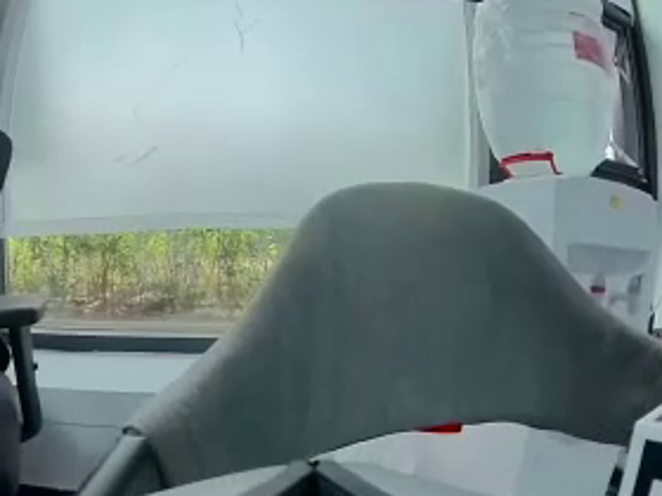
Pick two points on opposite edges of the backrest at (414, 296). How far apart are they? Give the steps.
Real size ≈ 26.4 cm
Edge pixels: (404, 186), (426, 426)
Apparent size = √((426 − 404)² + (426 − 186)²) = 241 px
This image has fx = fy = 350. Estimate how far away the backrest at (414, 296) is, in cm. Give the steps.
Depth = focal length × real size ÷ apparent size = 350 × 26.4 ÷ 241 = 38.3 cm
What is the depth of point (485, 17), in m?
0.561
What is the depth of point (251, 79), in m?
1.029
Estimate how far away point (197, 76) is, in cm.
101.0
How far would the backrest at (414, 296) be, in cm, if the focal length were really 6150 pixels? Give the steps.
Depth = focal length × real size ÷ apparent size = 6150 × 26.4 ÷ 241 = 673.7 cm
